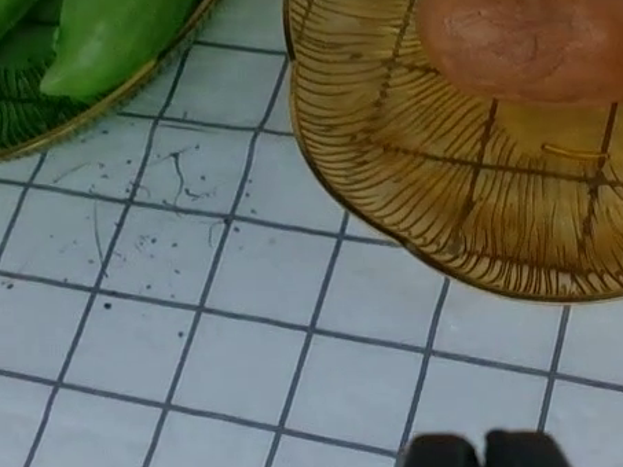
Can you measure pixel (471, 43) to pixel (504, 356) in m?
Approx. 0.117 m
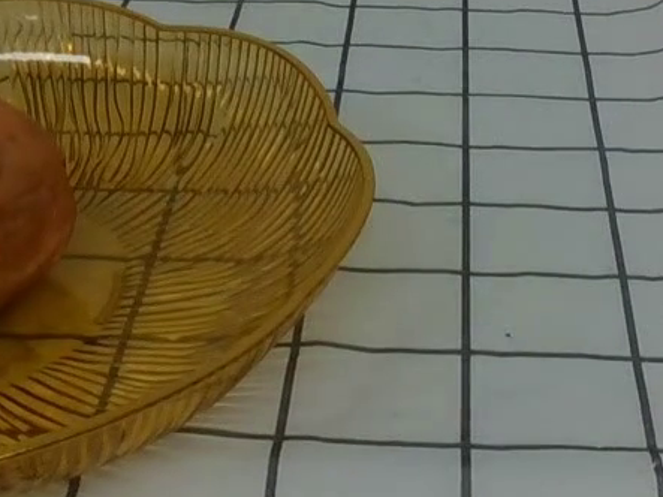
Can you measure pixel (433, 60) to the amber plate at pixel (232, 163) in m?
Approx. 0.121 m
